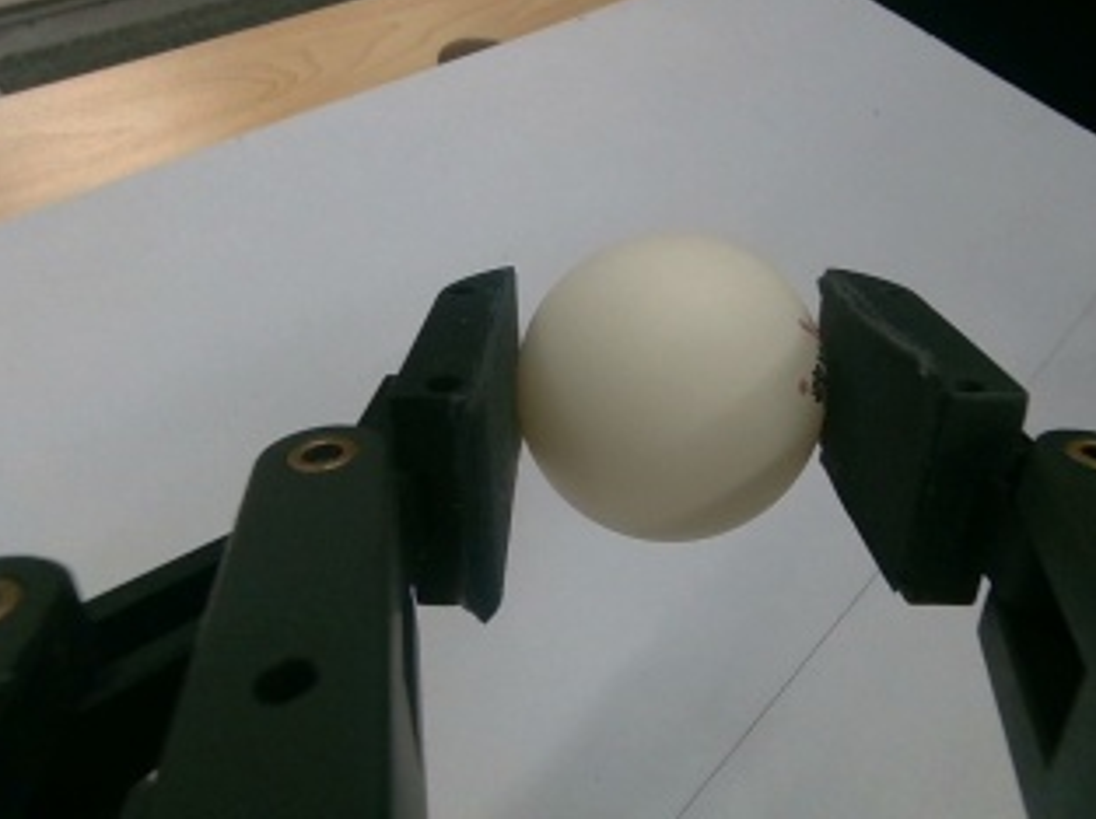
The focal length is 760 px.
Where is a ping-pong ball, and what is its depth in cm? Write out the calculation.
Position in the image: (667, 407)
Edges: (670, 236), (670, 537)
Size in the image = 537 - 236 = 301 px
True size: about 4.4 cm
Depth = focal length * true size / size in the image = 760 * 4.4 / 301 = 11.1 cm
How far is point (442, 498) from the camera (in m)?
0.08
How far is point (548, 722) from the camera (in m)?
0.20
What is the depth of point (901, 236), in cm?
36.5
